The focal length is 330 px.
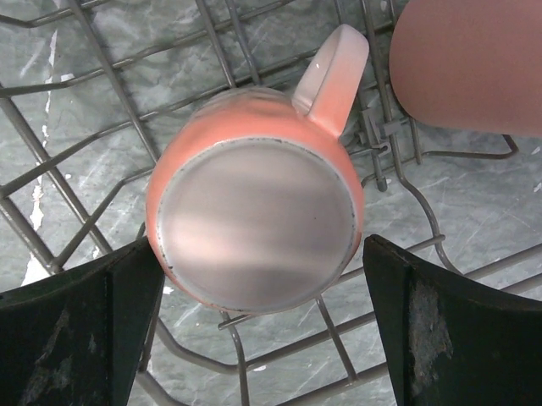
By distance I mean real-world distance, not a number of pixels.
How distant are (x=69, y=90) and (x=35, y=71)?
1.7 centimetres

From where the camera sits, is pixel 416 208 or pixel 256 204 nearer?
pixel 256 204

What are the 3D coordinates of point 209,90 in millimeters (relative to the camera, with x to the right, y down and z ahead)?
(-38, -61, 186)

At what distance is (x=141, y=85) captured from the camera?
0.595ft

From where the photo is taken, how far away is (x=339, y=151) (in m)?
0.110

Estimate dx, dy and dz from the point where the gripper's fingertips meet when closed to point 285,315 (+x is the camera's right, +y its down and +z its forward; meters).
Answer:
(0.010, 0.072, 0.109)

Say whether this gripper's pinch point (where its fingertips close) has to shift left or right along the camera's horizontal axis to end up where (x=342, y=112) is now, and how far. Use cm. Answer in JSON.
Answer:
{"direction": "right", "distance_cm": 2.6}

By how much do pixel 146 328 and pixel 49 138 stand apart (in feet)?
0.421

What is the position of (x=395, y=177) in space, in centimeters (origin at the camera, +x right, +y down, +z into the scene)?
(8.2, -1.6, 23.0)

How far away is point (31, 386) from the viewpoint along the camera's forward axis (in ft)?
0.223

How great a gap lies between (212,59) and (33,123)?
0.340 feet

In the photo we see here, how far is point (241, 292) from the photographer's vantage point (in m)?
0.117

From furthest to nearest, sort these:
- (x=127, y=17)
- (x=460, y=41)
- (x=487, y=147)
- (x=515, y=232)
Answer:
(x=515, y=232) → (x=487, y=147) → (x=127, y=17) → (x=460, y=41)

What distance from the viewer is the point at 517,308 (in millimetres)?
65

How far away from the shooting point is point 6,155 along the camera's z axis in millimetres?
182

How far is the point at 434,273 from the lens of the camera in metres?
0.097

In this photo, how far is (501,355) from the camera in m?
0.062

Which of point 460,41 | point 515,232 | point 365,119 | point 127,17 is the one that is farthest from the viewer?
point 515,232

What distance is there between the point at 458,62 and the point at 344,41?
0.203 feet

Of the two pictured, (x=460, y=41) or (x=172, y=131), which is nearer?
(x=460, y=41)

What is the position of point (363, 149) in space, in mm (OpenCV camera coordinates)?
(56, -34, 218)

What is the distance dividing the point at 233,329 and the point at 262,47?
19.3cm

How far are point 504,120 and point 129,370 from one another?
17.5 centimetres

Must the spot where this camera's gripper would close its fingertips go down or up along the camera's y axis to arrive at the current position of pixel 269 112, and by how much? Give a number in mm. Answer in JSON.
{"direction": "up", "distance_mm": 45}

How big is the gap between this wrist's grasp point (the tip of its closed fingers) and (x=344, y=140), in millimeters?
96

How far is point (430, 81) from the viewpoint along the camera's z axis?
6.60 inches
